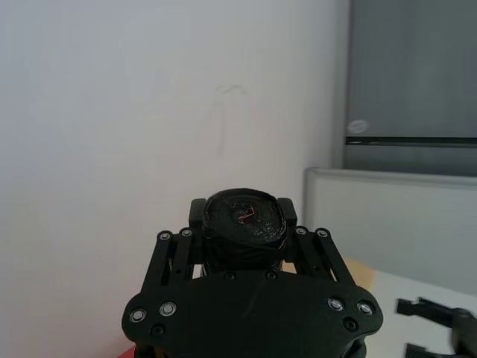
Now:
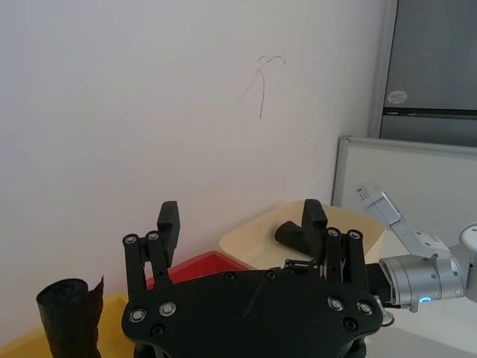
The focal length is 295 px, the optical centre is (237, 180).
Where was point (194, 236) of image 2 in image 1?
hidden
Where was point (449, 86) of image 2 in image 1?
[405, 115]
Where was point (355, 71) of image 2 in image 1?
[317, 101]
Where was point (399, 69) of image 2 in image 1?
[357, 100]
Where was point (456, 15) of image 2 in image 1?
[404, 50]
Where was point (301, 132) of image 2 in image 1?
[267, 165]
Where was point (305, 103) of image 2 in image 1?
[270, 133]
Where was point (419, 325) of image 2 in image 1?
out of view
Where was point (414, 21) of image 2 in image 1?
[367, 54]
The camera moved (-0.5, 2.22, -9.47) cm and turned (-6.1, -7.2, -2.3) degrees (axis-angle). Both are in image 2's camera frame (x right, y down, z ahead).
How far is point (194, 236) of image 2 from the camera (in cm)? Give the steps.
In image 1: hidden, so can't triangulate
Estimated depth ~ 61.8 cm
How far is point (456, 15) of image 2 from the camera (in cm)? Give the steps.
In image 1: (404, 50)
Lens distortion: small
With the camera's turn undone = (404, 50) rotated by (6.1, 7.2, 2.3) degrees = (476, 5)
Parallax in x = 476 - 456 = 20 px
Pixels from centre = 476 - 237 = 239 px
Depth = (focal length * move right - pixels from centre * move ahead) / parallax = (295 * (-0.5) - 239 * (-9.47)) / 20 = (-147.5 - (-2263.33)) / 20 = 2115.83 / 20 = 105.8 cm
